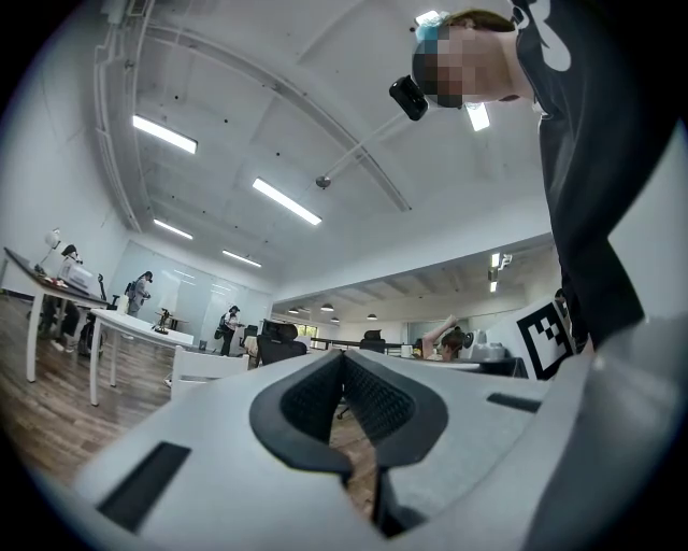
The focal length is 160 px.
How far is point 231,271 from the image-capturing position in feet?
16.370

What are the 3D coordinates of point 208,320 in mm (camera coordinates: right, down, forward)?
(-4267, 1487, 4134)

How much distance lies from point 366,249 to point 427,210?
1.451 metres

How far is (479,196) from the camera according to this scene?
6.554 ft

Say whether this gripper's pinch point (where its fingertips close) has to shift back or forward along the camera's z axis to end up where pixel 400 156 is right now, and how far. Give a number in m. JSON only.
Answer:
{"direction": "forward", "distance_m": 1.956}

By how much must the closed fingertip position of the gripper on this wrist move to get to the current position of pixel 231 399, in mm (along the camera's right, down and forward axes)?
(-66, 13, -48)

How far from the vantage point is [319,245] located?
187.43 inches

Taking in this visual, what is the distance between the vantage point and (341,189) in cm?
293.4

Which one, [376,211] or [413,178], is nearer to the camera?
[413,178]

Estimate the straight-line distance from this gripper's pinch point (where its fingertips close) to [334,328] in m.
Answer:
6.742

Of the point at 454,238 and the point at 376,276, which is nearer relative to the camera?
the point at 454,238

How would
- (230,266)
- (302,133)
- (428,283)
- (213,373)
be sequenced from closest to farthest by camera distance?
(213,373), (302,133), (230,266), (428,283)

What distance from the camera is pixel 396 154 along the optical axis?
80.37 inches

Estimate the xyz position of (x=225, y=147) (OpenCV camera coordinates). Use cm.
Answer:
(-208.9, -221.6, 205.3)

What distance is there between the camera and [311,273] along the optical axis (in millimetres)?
4673

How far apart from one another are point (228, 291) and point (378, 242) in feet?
16.478

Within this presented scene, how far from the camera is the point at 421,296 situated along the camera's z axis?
21.697 feet

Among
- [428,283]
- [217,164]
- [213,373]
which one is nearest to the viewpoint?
[213,373]

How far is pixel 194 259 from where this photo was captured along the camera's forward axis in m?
4.076

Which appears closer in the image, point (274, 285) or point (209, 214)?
point (209, 214)

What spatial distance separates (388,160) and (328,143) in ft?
3.170

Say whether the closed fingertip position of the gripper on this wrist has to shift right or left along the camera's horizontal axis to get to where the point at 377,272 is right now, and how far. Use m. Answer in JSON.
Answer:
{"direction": "right", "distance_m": 0.652}

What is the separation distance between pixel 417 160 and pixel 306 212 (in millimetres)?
1926

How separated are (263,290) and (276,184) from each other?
4.099 meters

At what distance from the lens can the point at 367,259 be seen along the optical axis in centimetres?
335.2

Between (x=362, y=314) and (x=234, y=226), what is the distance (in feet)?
19.140

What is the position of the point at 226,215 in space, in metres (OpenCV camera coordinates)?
(-3.241, -1.589, 3.783)
